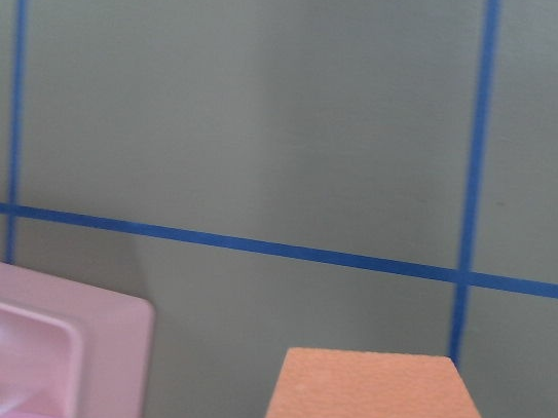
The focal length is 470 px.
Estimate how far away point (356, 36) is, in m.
0.361
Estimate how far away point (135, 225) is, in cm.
40.5
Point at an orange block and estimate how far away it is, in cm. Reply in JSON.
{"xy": [336, 396], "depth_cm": 13.0}
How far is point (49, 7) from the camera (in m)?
0.416
